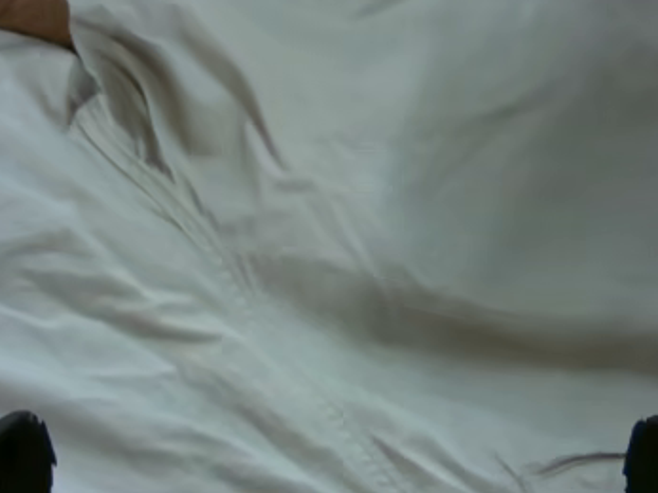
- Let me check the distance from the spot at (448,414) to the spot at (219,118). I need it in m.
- ~0.186 m
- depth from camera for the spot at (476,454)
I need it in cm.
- It's 31.7 cm away.
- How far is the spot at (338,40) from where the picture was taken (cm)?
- About 26.7 cm.
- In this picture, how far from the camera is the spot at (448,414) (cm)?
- It's 31.3 cm away.
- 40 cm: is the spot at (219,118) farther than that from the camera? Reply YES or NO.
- NO
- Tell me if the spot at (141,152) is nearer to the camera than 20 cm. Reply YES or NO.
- NO
